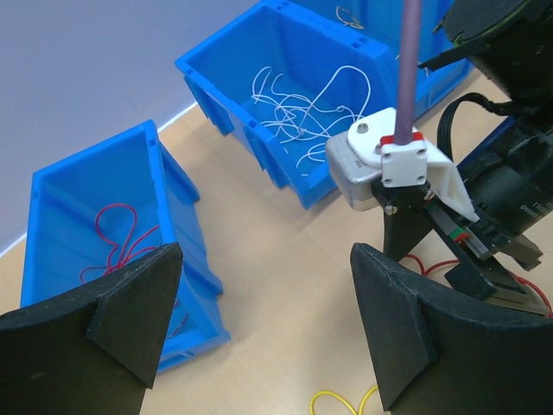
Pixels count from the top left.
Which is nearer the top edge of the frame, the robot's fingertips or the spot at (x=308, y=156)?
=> the spot at (x=308, y=156)
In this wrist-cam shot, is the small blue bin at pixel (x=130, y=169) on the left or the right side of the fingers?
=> left
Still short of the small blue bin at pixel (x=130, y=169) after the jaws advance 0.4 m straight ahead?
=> nope
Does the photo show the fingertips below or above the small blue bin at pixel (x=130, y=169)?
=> below
